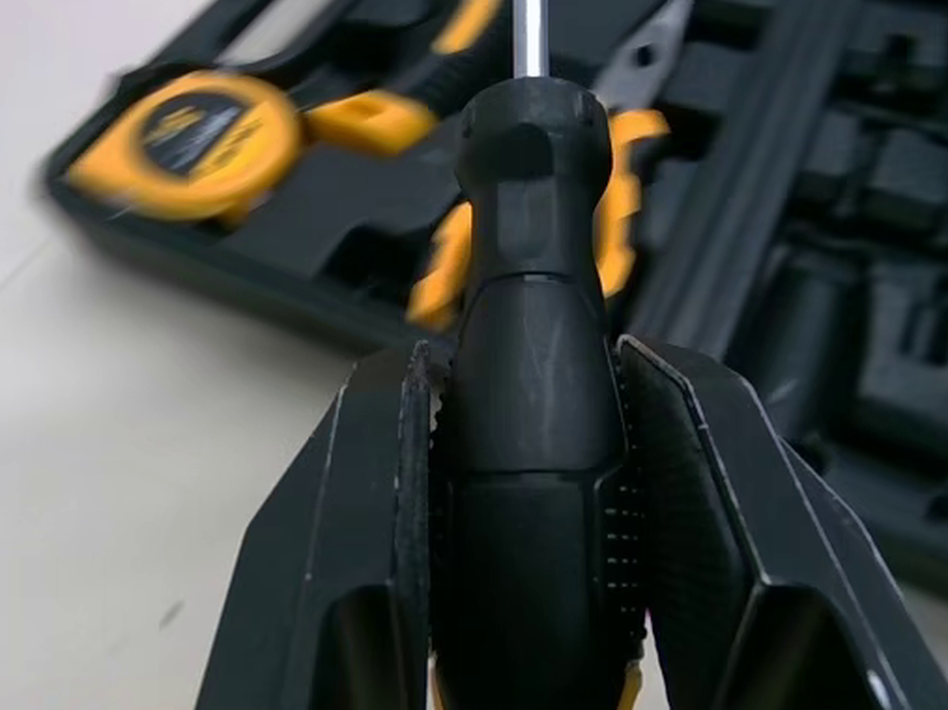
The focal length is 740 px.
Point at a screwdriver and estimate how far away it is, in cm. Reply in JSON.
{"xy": [535, 602], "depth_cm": 7.1}
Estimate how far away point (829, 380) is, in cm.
18.1
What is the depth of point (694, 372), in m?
0.07
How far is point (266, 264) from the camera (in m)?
0.18
